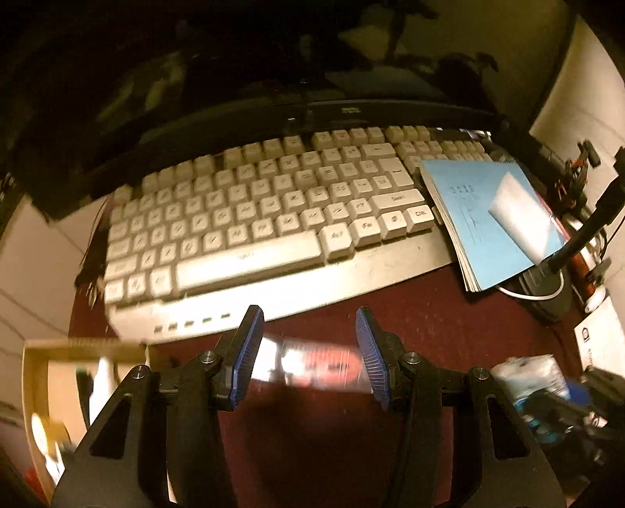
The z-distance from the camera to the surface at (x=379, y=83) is 6.8in.
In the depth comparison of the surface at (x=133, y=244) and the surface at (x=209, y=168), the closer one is the surface at (x=133, y=244).
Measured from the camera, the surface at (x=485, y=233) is 6.4in away.
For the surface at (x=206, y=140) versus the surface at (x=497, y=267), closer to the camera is the surface at (x=497, y=267).
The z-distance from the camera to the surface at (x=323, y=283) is 6.8in.
